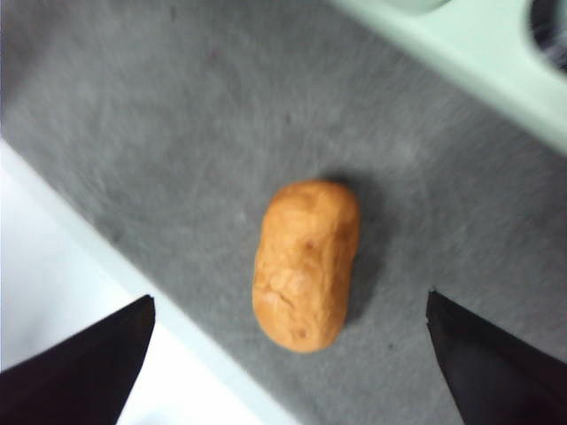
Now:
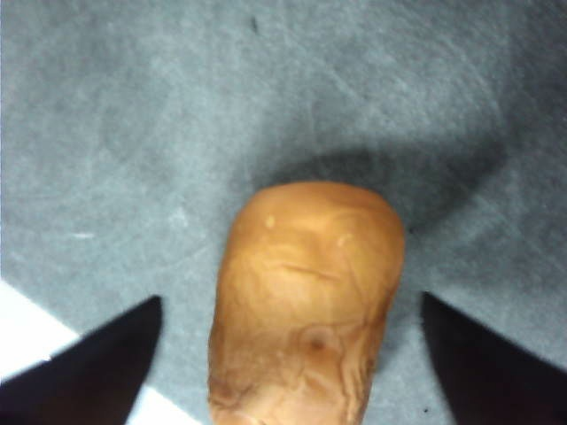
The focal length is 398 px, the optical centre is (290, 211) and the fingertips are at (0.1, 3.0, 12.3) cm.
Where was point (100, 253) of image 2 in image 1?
[192, 240]
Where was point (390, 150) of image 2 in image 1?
[357, 176]
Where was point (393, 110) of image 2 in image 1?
[358, 156]
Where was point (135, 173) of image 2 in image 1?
[220, 192]
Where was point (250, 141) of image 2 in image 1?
[283, 174]
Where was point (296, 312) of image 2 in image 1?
[298, 229]
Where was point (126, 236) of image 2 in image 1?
[209, 230]
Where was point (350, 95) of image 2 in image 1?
[336, 149]
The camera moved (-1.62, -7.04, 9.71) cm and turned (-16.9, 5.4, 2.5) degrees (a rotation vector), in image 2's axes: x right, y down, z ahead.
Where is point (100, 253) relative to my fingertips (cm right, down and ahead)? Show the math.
Match in image 1: (192, 240)
Lens distortion: small
With the camera's turn undone = (192, 240) rotated by (16.9, -5.4, -2.5) degrees = (147, 126)
Parallax in y = 126 − 253 = -127 px
Pixels from centre = 126 − 211 = -85 px
Depth = (focal length × move down − pixels from centre × move ahead) / parallax = (398 × (-7.04) − (-85) × 9.71) / (-127) = (-2801.92 − (-825.35)) / (-127) = -1976.57 / (-127) = 15.6 cm
Right of the camera = (x − centre x) × depth / focal length = (100 − 290) × 15.6 / 398 = -7.4 cm
Down from the camera = (y − centre y) × depth / focal length = (253 − 211) × 15.6 / 398 = 1.6 cm
Offset = (right, down, depth) − fingertips = (-7.4, 1.6, 15.6) − (0.1, 3.0, 12.3) = (-7.5, -1.4, 3.3) cm
Between the fingers? no
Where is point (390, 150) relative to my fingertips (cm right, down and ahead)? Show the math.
Match in image 1: (357, 176)
Lens distortion: small
With the camera's turn undone = (357, 176) rotated by (16.9, -5.4, -2.5) degrees = (318, 50)
Parallax in y = 50 − 150 = -100 px
Pixels from centre = 50 − 211 = -161 px
Depth = (focal length × move down − pixels from centre × move ahead) / parallax = (398 × (-7.04) − (-161) × 9.71) / (-100) = (-2801.92 − (-1563.31)) / (-100) = -1238.61 / (-100) = 12.4 cm
Right of the camera = (x − centre x) × depth / focal length = (390 − 290) × 12.4 / 398 = 3.1 cm
Down from the camera = (y − centre y) × depth / focal length = (150 − 211) × 12.4 / 398 = -1.9 cm
Offset = (right, down, depth) − fingertips = (3.1, -1.9, 12.4) − (0.1, 3.0, 12.3) = (3.0, -4.9, 0.1) cm
Between the fingers? no
